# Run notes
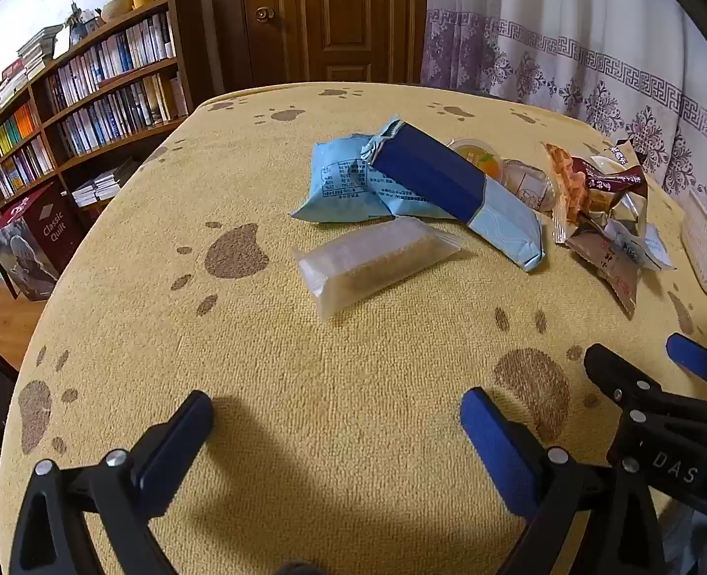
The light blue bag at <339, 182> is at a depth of 15.6 centimeters.
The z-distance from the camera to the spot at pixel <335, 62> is 98.4 centimeters.
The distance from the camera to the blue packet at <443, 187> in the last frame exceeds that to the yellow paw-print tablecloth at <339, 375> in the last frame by 3.2 centimeters.
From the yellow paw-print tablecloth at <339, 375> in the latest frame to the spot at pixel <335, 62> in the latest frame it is 128.5 centimeters.
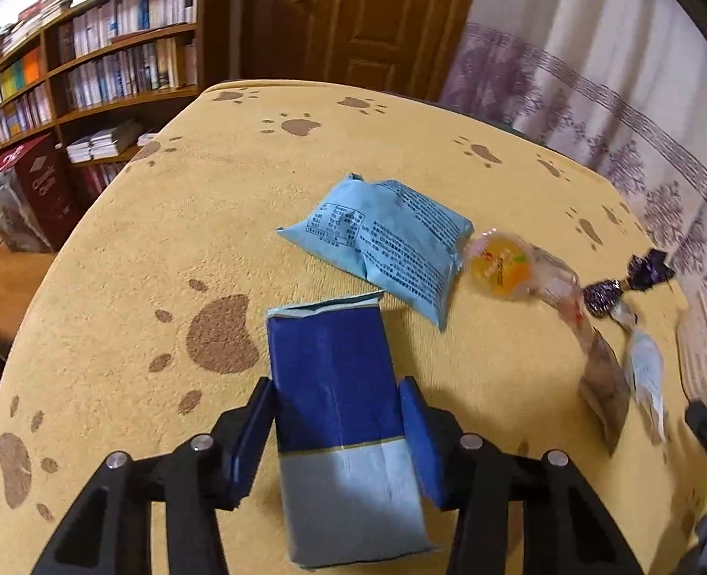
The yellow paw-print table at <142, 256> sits 15.7 centimeters from the camera.
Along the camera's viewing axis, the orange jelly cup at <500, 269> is 17.3 centimeters out.
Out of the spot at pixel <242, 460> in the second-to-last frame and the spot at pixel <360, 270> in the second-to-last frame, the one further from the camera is the spot at pixel <360, 270> in the second-to-last frame.
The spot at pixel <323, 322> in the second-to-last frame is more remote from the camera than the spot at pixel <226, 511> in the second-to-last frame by 5.5 centimeters.
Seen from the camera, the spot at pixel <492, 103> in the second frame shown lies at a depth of 70.7 centimeters.
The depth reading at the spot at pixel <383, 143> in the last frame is 28.6 centimeters.
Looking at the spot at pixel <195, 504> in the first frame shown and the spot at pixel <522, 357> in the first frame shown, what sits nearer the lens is the spot at pixel <195, 504> in the first frame shown.
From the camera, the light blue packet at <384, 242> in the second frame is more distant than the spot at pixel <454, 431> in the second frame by 7.6 centimeters.
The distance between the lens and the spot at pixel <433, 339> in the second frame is 16.1 centimeters.
